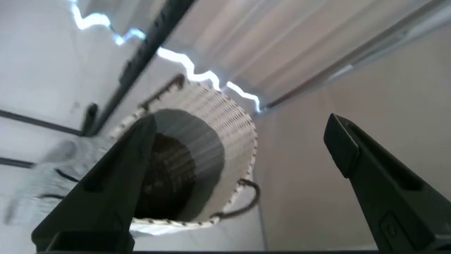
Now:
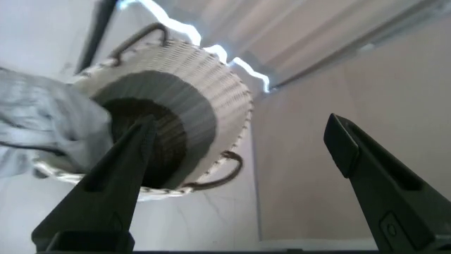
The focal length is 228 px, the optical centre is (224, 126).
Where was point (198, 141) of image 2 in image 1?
[205, 168]
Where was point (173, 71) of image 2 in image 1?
[182, 107]
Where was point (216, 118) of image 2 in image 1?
[223, 146]
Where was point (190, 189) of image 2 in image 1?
[218, 219]
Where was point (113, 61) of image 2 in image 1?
[142, 110]
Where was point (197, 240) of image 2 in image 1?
out of view
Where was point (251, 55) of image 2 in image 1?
[243, 79]
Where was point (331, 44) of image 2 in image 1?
[315, 65]
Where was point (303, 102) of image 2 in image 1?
[295, 121]
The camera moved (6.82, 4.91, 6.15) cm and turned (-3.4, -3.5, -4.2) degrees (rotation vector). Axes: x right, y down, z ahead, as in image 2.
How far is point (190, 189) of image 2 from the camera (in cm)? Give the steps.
Match in image 1: (218, 219)
Lens distortion: small
Without the rotation = (218, 219) rotated by (3.4, 3.5, 4.2) degrees = (226, 203)
Parallax in x = 226 - 190 = 36 px
Pixels from centre = 226 - 224 = 2 px
Depth = (focal length * move right - pixels from centre * move ahead) / parallax = (228 * 6.82 - 2 * 6.15) / 36 = (1554.96 - 12.3) / 36 = 1542.66 / 36 = 42.9 cm
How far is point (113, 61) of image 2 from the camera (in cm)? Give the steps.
Match in image 1: (142, 110)
Lens distortion: small
Without the rotation = (142, 110) rotated by (3.4, 3.5, 4.2) degrees = (159, 91)
Parallax in x = 159 - 113 = 46 px
Pixels from centre = 159 - 224 = -65 px
Depth = (focal length * move right - pixels from centre * move ahead) / parallax = (228 * 6.82 - (-65) * 6.15) / 46 = (1554.96 - (-399.75)) / 46 = 1954.71 / 46 = 42.5 cm
